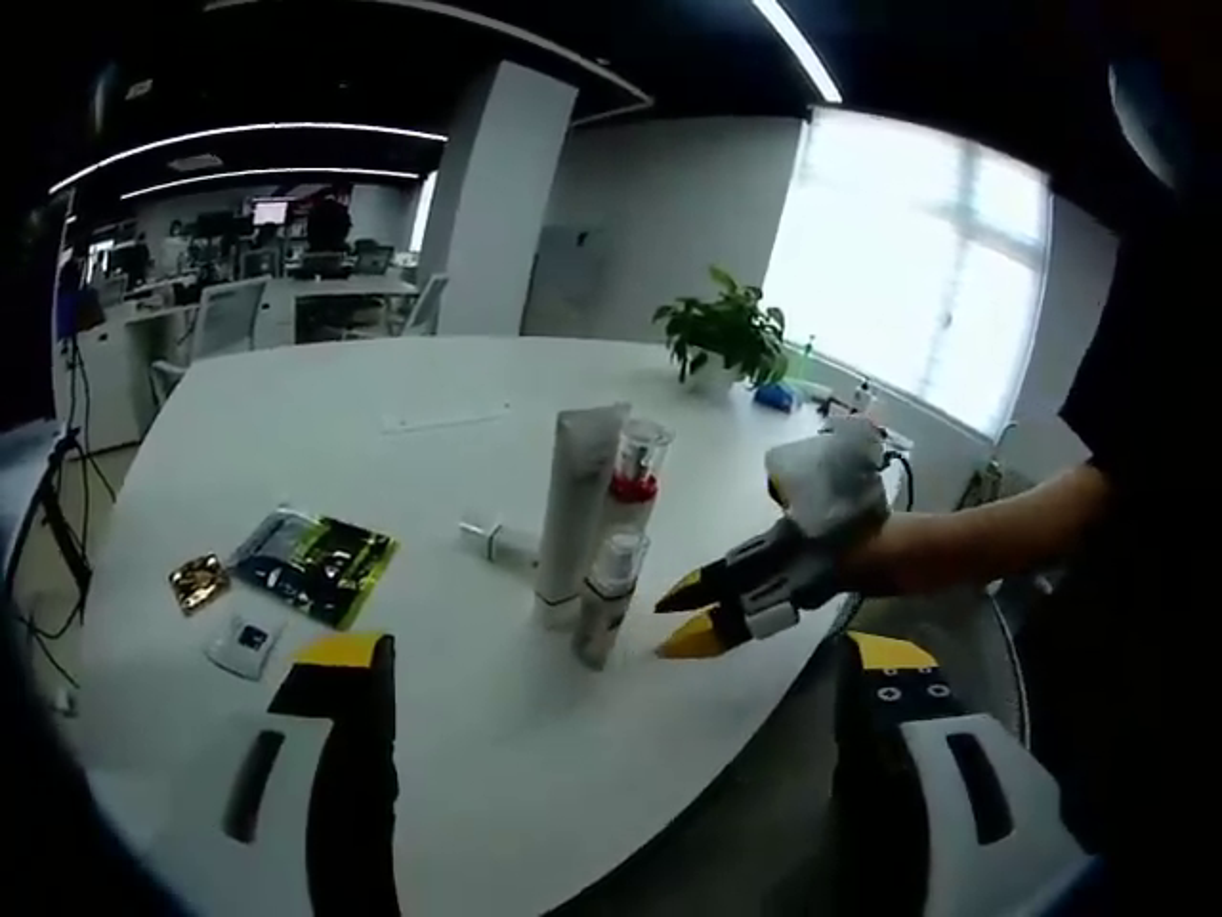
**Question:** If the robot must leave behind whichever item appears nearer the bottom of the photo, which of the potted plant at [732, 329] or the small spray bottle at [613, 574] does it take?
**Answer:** the potted plant

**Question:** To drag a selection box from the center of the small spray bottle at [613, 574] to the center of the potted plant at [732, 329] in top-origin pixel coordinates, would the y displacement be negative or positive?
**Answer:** negative

